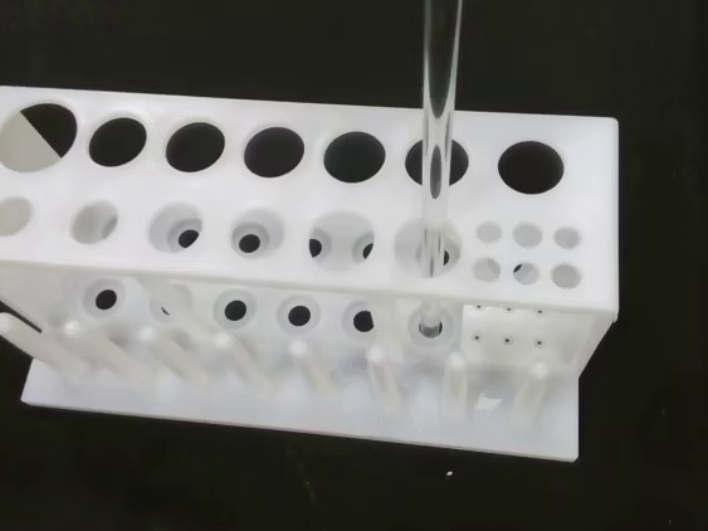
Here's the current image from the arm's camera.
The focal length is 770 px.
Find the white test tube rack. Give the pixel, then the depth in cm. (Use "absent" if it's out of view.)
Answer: x=296, y=287, 25.5 centimeters
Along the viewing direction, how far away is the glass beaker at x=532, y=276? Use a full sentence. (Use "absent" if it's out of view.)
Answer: absent
